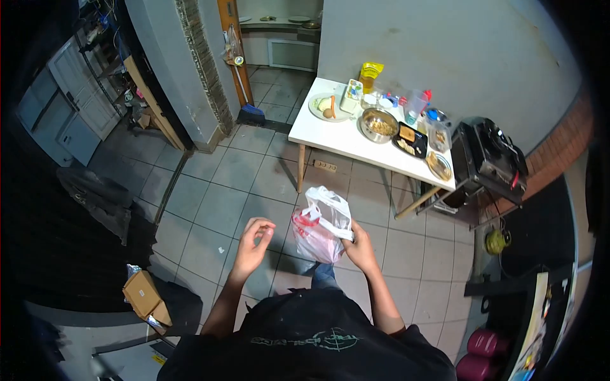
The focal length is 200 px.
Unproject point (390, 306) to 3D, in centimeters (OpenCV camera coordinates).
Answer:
(20.3, 27.3, 35.8)

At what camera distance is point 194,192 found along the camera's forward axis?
5.162ft

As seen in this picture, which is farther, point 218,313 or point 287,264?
point 287,264

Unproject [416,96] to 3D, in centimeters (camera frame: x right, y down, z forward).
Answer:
(71.6, -58.0, 97.8)

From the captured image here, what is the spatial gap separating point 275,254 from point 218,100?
1.344 m

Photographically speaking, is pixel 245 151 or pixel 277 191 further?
pixel 245 151

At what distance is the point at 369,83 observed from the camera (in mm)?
1077

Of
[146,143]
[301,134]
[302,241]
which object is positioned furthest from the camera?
[146,143]

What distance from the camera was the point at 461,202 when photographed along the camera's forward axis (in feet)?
4.479

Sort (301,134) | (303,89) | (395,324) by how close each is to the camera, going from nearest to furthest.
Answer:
(395,324)
(301,134)
(303,89)

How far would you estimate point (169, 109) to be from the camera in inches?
48.48

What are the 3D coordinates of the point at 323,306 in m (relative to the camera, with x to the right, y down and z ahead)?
(0.050, 0.274, 0.393)

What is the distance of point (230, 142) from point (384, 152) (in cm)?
145.0

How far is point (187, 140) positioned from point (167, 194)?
0.563m

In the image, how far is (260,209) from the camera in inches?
60.76

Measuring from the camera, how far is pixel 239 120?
191.8 cm

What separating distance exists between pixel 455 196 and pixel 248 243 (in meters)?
1.755

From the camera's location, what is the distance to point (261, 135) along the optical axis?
1848mm

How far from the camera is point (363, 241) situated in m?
0.417

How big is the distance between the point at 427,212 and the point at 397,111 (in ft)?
3.274

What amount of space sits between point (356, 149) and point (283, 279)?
102.1 cm

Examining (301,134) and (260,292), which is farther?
(260,292)

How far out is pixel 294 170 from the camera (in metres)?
1.698
